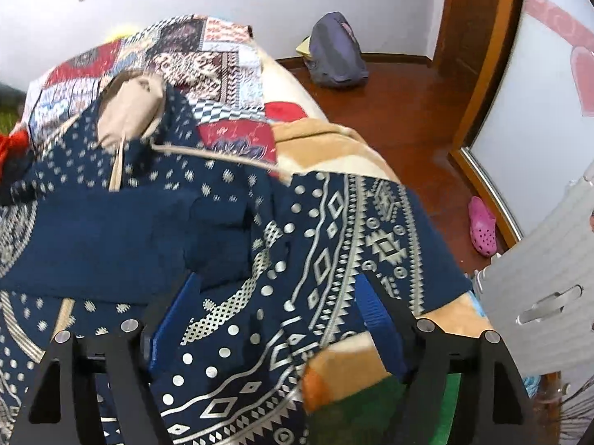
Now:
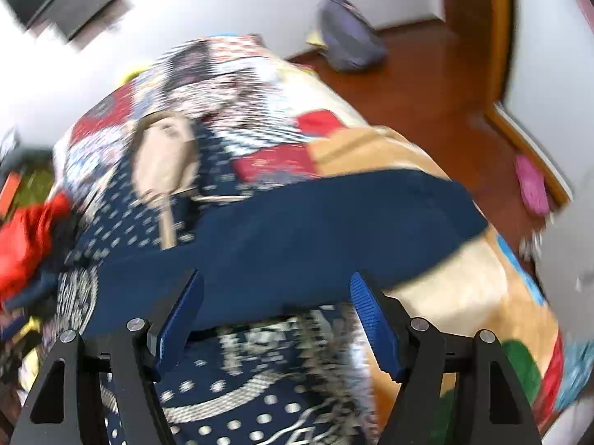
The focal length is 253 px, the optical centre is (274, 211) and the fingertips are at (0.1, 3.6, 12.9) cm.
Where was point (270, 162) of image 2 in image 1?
[231, 132]
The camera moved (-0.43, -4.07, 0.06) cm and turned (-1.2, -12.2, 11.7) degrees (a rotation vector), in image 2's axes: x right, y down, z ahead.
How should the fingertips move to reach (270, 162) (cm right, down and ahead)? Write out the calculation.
In image 1: (231, 132)
Lens distortion: too large to triangulate
Depth ≈ 32.3 cm
Right of the camera ≈ -0.6 cm
Down from the camera ≈ -6.4 cm
From the fingertips = (right, down, depth) - fingertips = (-0.6, -6.4, 32.3) - (0.1, 3.6, 12.9) = (-0.7, -10.0, 19.4) cm
Between the fingers? no
